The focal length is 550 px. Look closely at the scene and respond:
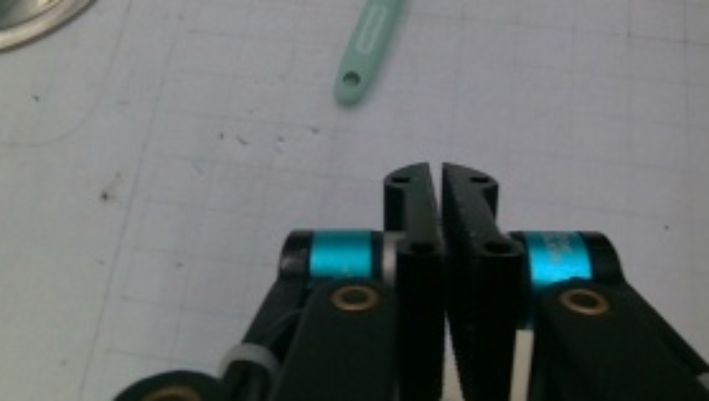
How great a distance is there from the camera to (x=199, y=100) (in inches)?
9.37

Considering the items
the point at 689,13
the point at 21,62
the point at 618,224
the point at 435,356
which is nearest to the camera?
the point at 435,356

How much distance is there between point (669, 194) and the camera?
21.0 centimetres

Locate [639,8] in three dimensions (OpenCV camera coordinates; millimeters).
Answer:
(124, -84, 232)

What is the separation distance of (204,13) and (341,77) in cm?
7.3

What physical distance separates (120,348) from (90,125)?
0.095 metres

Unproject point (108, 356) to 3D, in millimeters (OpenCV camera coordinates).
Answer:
(-92, 59, 213)

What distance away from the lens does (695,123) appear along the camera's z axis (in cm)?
21.6

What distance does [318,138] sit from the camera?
22.9 cm

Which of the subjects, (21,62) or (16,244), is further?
(21,62)

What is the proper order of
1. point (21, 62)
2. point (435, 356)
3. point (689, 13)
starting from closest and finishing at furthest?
point (435, 356) → point (689, 13) → point (21, 62)

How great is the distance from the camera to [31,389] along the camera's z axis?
0.696 ft

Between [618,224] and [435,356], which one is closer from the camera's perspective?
[435,356]

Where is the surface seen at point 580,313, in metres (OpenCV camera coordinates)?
(0.025, 0.013, 0.061)

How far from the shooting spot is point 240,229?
222 millimetres

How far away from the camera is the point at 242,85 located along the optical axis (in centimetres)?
23.8

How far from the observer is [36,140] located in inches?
9.43

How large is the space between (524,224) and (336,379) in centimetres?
17.3

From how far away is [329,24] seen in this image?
0.796ft

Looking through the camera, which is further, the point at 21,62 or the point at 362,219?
the point at 21,62

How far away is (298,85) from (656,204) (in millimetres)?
153

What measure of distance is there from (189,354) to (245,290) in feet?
0.100

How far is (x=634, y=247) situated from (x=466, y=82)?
0.093 m
